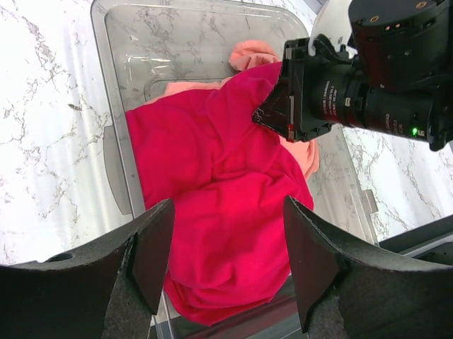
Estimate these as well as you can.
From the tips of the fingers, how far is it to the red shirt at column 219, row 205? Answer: 193 mm.
